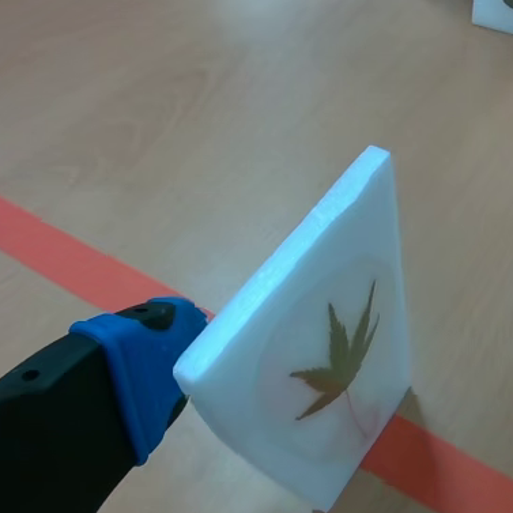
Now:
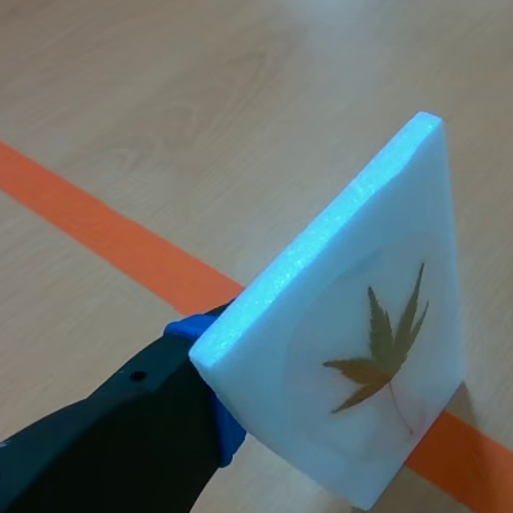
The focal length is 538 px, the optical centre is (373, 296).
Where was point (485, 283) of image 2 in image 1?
[427, 294]
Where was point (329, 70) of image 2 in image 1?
[271, 90]
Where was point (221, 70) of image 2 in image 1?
[161, 88]
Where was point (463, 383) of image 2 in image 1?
[410, 388]
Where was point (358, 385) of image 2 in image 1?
[319, 393]
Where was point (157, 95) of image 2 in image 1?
[95, 113]
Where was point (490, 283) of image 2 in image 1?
[432, 294]
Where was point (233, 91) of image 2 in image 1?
[174, 110]
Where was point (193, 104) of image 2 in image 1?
[134, 122]
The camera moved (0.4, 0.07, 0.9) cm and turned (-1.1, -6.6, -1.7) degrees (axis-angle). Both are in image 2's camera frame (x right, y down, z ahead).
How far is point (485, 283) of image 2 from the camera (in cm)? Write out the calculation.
Match in image 1: (427, 294)
Lens distortion: small
Corrected for the turn = (427, 294) rotated by (1.1, 6.6, 1.7) degrees = (491, 286)
Shift in x = 491 - 485 = 6 px, too small to triangulate
Depth by eye: about 17.7 cm
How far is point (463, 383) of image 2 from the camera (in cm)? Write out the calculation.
Match in image 1: (410, 388)
Lens distortion: small
Corrected for the turn = (410, 388) rotated by (1.1, 6.6, 1.7) degrees = (470, 381)
Shift in x = 470 - 463 = 7 px, too small to triangulate
Depth by eye: about 15.8 cm
